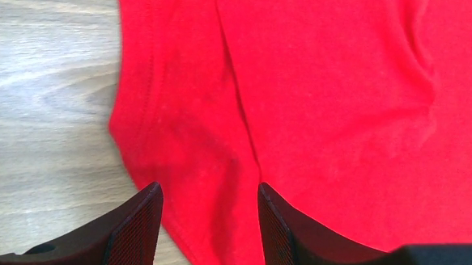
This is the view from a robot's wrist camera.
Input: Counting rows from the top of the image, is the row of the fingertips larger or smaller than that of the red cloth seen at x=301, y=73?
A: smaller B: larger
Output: B
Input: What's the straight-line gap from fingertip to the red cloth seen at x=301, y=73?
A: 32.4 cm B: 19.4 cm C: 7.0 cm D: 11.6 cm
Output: D
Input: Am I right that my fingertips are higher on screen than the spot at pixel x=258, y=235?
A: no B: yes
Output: B
